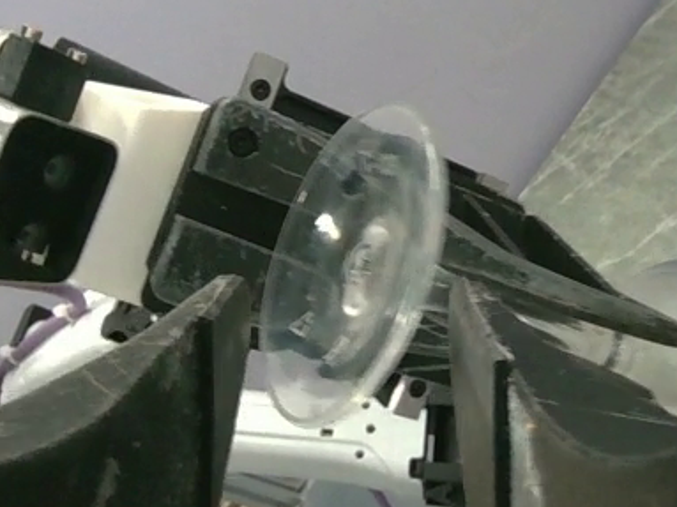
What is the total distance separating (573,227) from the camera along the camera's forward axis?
709 millimetres

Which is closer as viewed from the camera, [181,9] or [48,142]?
[48,142]

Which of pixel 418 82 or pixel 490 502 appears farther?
pixel 418 82

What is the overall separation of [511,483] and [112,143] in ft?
0.483

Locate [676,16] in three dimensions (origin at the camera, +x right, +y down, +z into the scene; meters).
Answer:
(0.331, -0.232, 0.720)

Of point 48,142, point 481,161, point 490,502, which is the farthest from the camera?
point 481,161

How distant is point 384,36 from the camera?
702mm

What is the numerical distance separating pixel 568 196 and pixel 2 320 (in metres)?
0.536

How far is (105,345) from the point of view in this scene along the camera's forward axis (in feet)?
1.257

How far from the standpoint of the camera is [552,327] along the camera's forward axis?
0.170 m

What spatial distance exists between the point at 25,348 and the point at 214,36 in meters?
0.319

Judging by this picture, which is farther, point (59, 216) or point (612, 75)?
point (612, 75)

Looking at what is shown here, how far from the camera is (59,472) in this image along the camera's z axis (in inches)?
2.67

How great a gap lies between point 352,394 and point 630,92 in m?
0.666

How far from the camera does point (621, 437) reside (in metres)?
0.072

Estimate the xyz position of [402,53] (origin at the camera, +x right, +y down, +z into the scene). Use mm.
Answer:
(61, -190, 715)

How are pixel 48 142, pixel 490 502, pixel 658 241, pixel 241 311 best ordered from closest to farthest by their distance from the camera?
pixel 490 502, pixel 241 311, pixel 48 142, pixel 658 241

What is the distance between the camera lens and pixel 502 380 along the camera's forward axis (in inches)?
3.73

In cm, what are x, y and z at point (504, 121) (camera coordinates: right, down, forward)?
(17.1, -13.7, 77.5)

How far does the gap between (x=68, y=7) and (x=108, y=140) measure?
1.580 feet

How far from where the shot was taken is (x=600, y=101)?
2.481 ft

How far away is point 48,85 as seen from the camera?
18.9cm

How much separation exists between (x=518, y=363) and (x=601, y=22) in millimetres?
751
